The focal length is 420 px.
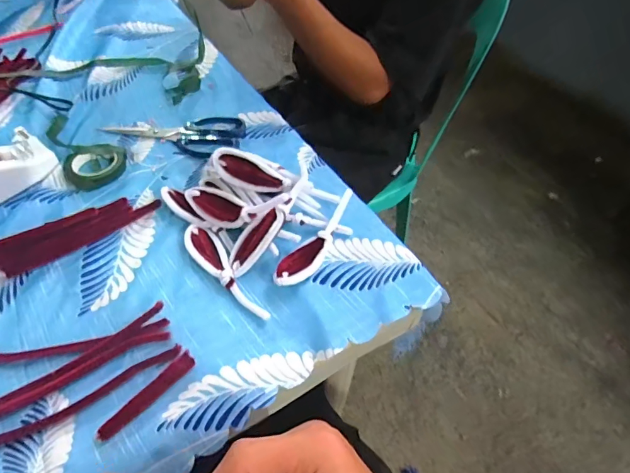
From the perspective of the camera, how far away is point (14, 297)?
365 millimetres

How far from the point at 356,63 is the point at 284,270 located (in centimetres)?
36.9

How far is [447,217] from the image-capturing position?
134.9 cm

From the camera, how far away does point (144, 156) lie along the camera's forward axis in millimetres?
488

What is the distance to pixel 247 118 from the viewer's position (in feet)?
1.77

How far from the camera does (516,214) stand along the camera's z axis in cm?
133.9

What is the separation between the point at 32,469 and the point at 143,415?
7.5 centimetres

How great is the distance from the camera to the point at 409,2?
2.229 ft

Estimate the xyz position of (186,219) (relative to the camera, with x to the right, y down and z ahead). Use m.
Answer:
(-0.126, -0.016, 0.414)

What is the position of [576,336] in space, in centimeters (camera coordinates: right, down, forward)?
(69.1, 26.4, 113.7)

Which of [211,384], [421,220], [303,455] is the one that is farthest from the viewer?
[421,220]

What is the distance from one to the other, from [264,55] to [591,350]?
1783 mm

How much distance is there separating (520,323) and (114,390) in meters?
1.10

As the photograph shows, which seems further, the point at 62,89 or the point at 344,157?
the point at 344,157

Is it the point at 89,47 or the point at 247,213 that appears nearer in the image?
the point at 247,213

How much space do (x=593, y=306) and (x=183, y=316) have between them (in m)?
1.20

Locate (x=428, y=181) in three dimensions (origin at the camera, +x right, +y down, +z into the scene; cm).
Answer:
(36.6, -17.8, 137.6)

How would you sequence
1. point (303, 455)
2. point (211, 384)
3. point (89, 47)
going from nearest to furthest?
point (303, 455), point (211, 384), point (89, 47)

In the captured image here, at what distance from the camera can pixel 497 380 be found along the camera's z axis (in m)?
1.05

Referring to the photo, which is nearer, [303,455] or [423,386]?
[303,455]

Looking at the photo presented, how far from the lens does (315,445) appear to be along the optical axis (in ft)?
0.74

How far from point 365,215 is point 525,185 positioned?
4.377 ft

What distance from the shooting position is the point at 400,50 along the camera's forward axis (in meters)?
0.72
